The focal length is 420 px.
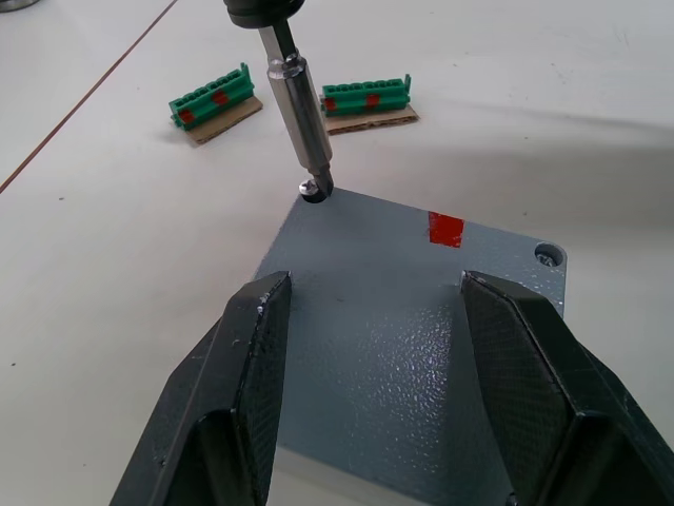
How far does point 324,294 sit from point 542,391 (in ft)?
0.177

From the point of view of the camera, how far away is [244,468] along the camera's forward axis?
0.062 metres

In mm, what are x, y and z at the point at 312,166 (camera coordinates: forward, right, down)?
(112, -7, -24)

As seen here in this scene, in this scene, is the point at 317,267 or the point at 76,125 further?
the point at 76,125

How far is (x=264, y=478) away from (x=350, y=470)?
0.019 meters

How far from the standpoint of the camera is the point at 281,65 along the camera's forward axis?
92 mm

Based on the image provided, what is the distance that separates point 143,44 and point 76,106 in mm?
70

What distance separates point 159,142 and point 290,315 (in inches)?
6.44

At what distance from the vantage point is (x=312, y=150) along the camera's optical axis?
106 mm

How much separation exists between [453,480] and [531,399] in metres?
0.026

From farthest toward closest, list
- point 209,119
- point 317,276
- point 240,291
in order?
point 209,119, point 317,276, point 240,291

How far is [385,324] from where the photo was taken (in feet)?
0.319

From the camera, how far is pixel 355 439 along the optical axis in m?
0.084

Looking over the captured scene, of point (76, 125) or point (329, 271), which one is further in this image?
point (76, 125)

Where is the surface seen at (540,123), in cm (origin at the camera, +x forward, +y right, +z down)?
(22.1, 11.0, -7.0)

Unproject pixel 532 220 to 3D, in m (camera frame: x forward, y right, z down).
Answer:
(0.184, 0.087, -0.015)

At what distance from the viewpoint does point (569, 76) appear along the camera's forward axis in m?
0.244

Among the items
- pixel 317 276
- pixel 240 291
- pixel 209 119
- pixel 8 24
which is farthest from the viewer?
pixel 8 24

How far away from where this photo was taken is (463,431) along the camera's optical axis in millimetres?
83

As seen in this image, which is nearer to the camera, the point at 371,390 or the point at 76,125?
the point at 371,390

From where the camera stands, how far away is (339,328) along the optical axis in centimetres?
9.7

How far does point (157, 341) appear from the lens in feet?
0.511
